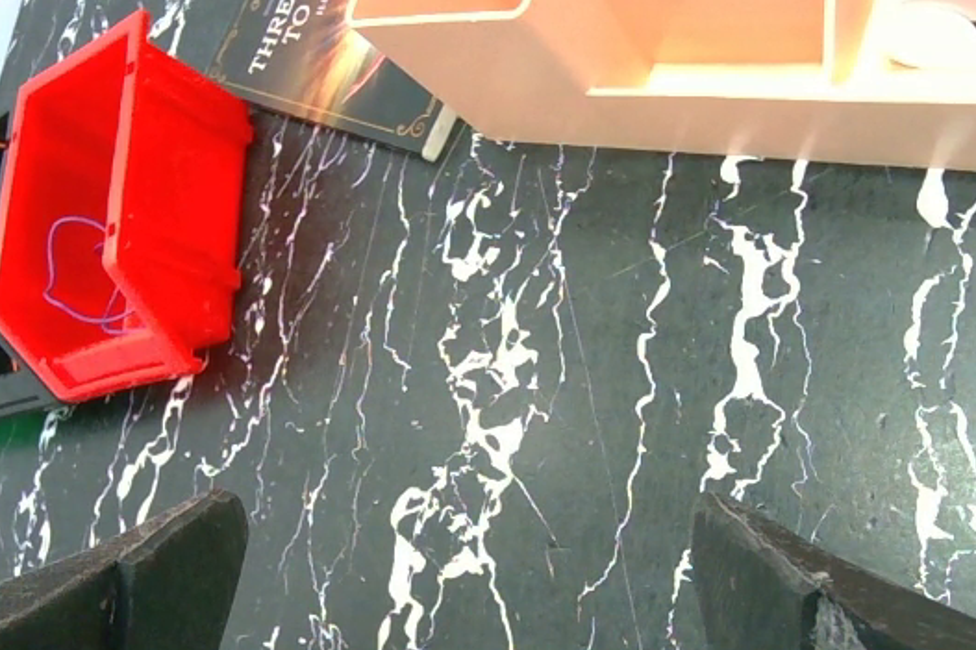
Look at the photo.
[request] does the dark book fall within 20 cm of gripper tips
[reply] No.
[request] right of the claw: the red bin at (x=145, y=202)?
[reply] No.
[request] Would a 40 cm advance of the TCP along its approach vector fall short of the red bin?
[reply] No.
